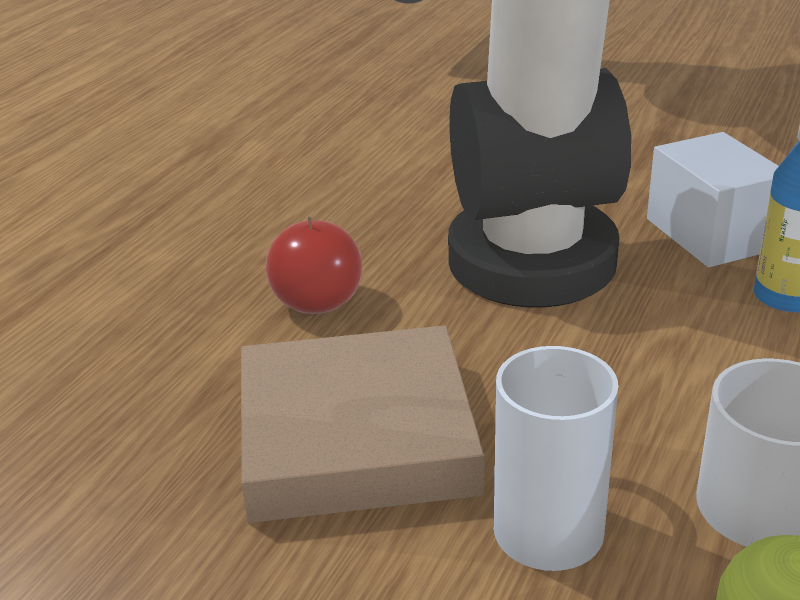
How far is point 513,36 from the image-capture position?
2.499 feet

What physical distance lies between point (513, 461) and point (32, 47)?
1.093 meters

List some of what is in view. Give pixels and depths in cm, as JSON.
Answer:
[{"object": "mug", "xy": [553, 455], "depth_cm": 58.2}]

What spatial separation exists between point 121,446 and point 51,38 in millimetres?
904

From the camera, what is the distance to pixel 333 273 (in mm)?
828

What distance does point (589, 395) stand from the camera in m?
0.628

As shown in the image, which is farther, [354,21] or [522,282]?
[354,21]

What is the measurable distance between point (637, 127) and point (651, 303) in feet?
1.137

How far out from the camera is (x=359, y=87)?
127.5cm

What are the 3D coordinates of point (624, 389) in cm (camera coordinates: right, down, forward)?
(16.2, 6.5, 77.2)

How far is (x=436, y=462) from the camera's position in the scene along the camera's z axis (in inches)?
26.15

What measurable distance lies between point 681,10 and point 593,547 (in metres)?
1.032

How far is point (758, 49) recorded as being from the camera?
1.332 metres

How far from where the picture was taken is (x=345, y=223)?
99.5cm

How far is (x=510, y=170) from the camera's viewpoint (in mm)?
808

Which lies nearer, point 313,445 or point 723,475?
point 723,475

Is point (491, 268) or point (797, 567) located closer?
point (797, 567)

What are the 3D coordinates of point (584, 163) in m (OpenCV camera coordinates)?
(0.141, -0.104, 0.816)
